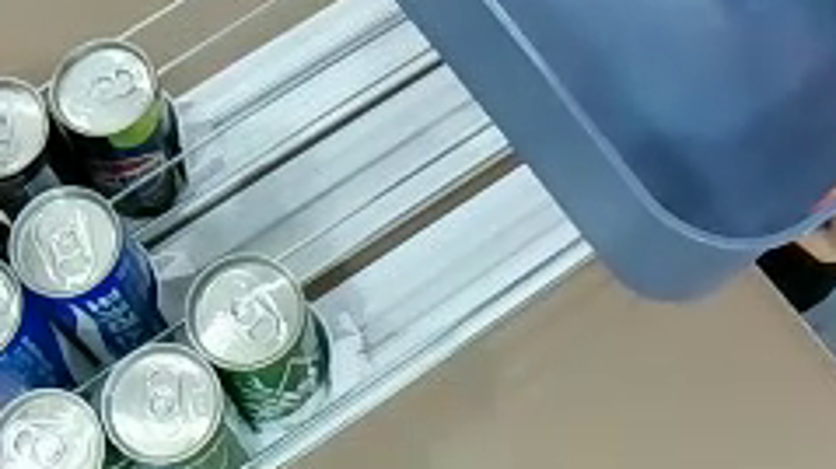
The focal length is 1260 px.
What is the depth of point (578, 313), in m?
0.674
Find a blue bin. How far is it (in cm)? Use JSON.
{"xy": [704, 89], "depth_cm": 49.7}
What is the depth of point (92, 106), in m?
0.587
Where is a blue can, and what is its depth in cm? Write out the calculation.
Pixel: (75, 253)
Opposite edges: (49, 302), (133, 239)
Span in pixels = √((133 − 49)² + (302 − 239)²) = 105 px
Actual span ≈ 4.6 cm
Distance = focal length × actual span ÷ span in pixels = 1260 × 4.6 ÷ 105 = 55.2 cm
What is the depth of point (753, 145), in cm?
48.8
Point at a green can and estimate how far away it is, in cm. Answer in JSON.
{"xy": [54, 456], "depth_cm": 51.1}
